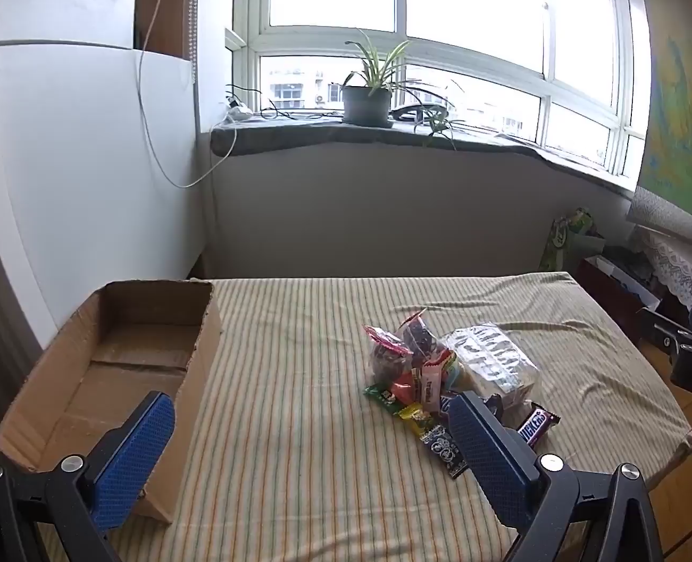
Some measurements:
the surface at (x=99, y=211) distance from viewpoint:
35.3 cm
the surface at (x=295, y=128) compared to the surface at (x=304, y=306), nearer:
the surface at (x=304, y=306)
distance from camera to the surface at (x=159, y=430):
8.5 cm
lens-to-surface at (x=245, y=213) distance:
84.3 cm
